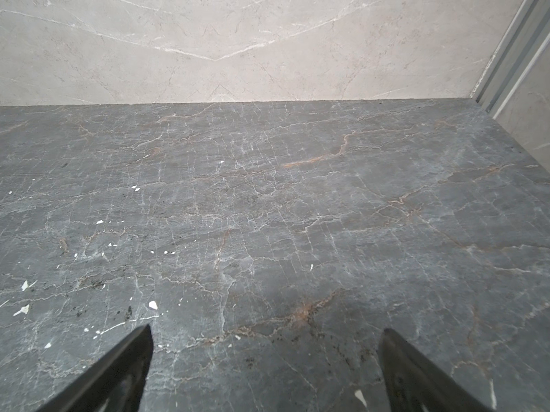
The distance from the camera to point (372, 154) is 30 centimeters.
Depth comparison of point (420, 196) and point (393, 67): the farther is point (393, 67).
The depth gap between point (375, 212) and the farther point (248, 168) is 5 centimeters.
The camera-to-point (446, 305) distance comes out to 18 centimeters.
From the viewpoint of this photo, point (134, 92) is 43 centimeters away.
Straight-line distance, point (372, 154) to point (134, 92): 44 centimeters.
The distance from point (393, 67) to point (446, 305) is 35 centimeters.
